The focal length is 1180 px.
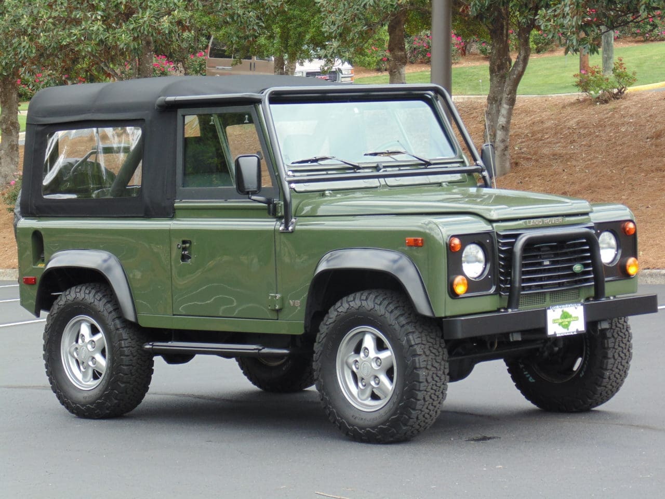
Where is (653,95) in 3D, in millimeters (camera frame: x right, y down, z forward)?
(6797, -3247, 24906)

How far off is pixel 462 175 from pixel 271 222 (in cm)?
153

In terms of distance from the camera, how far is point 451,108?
8141 mm

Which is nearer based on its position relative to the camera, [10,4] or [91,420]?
[91,420]

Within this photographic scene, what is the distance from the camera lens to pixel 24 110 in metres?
50.6

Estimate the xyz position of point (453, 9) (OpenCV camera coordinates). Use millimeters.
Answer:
(2223, -4394, 21578)

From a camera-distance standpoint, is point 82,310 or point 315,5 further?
point 315,5

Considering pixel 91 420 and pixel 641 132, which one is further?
pixel 641 132

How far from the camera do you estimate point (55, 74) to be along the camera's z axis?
22.7 metres

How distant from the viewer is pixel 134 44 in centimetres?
2011

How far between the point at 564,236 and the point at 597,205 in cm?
69

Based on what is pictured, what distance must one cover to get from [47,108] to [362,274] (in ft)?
9.97

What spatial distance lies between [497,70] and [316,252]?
15.8 m

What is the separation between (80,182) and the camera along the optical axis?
8328mm

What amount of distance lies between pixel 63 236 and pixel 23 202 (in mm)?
627

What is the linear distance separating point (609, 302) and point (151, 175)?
10.1 feet

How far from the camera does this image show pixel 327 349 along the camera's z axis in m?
6.79

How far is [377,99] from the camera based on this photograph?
788 cm

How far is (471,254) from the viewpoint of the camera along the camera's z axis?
636cm

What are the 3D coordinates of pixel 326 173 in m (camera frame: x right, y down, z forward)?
(-0.04, -0.48, 7.36)

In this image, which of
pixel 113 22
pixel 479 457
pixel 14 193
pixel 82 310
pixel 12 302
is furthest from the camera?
pixel 14 193

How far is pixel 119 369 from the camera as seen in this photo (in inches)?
307

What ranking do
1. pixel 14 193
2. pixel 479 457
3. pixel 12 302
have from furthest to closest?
1. pixel 14 193
2. pixel 12 302
3. pixel 479 457
